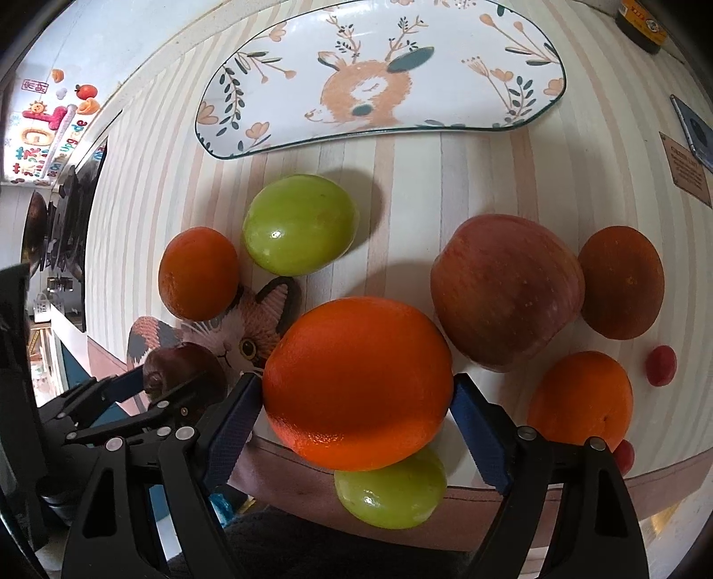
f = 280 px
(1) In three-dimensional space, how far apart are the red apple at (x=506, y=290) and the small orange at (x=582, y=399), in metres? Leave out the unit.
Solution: 0.066
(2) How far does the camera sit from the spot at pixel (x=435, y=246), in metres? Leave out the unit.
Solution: 0.143
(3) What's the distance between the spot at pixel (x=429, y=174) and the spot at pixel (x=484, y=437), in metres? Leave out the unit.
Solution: 0.134
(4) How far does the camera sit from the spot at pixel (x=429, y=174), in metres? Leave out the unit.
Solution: 0.141
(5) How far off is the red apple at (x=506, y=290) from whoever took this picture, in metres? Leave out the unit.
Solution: 0.085
